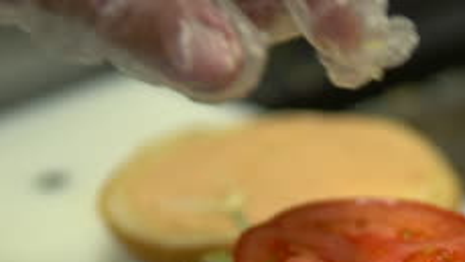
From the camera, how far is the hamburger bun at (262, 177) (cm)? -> 63.1 centimetres
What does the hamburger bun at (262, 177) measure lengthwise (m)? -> 0.115 metres
